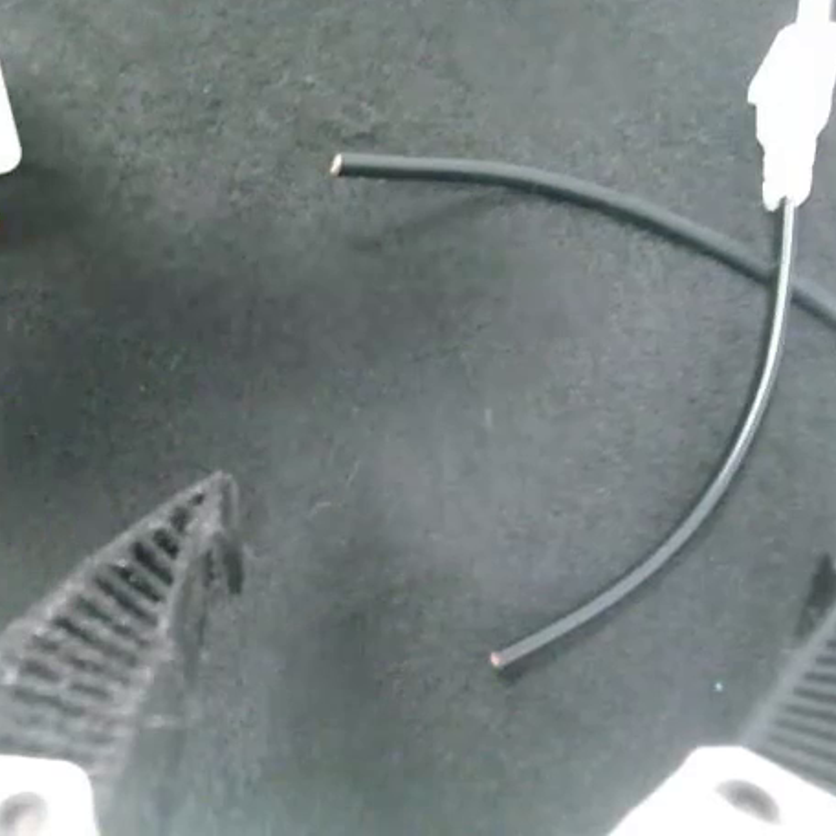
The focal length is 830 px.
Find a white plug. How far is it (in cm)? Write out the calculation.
Location: (789, 92)
Endpoints: (749, 85), (829, 108)
Size in the image = √((829 − 749)² + (108 − 85)²) = 83 px
Actual size ≈ 2.1 cm
Depth = focal length × actual size / size in the image = 830 × 2.1 / 83 = 21.0 cm
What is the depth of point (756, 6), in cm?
22.0
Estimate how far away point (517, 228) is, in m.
0.192
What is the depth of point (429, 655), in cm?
16.2
